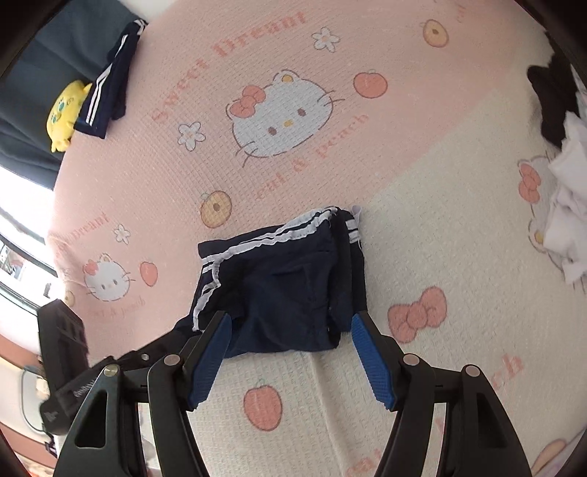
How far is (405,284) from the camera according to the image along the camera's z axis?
174 millimetres

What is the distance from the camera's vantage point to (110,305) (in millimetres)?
454

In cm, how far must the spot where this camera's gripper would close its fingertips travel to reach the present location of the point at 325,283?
8.2

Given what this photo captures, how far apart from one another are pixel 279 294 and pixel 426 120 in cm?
30.2

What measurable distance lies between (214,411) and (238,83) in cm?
48.7

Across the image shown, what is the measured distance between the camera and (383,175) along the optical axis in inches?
9.44

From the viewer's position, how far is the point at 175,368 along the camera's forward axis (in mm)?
66

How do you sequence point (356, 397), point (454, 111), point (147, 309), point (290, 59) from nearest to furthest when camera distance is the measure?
point (356, 397) → point (454, 111) → point (290, 59) → point (147, 309)

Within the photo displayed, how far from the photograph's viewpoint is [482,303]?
12.6cm

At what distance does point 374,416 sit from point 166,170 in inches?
17.69

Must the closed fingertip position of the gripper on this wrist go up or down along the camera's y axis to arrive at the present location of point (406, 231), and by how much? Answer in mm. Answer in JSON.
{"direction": "up", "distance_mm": 56}

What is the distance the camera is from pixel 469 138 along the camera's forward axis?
18.6 cm

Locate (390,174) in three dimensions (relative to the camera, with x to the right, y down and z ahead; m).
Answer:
(0.112, -0.089, 0.234)

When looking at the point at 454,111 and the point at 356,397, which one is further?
the point at 454,111

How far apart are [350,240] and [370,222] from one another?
0.098 ft

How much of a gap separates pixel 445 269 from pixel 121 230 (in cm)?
55.4

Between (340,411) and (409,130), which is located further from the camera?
(409,130)

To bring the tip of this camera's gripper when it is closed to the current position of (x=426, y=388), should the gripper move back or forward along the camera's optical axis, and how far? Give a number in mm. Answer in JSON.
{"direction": "back", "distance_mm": 72}

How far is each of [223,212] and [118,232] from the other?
0.915 feet

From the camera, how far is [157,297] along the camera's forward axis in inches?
15.99

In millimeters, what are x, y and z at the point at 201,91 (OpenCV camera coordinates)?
(-156, -273, 293)

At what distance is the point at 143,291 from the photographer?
43.1 cm

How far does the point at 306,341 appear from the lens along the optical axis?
189mm

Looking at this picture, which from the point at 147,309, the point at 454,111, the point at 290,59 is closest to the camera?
the point at 454,111

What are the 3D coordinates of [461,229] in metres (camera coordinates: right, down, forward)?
(0.150, -0.020, 0.161)

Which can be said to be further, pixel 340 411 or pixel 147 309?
pixel 147 309

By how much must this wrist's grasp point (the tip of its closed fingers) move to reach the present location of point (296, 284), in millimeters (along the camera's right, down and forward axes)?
(2, -3, 98)
